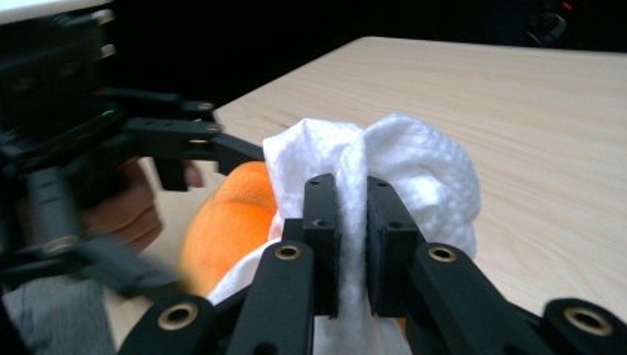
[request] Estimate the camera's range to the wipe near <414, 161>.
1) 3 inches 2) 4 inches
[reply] 2) 4 inches
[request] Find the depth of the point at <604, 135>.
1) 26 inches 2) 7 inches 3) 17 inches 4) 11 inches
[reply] 4) 11 inches
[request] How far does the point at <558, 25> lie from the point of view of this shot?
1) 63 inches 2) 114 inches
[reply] 1) 63 inches
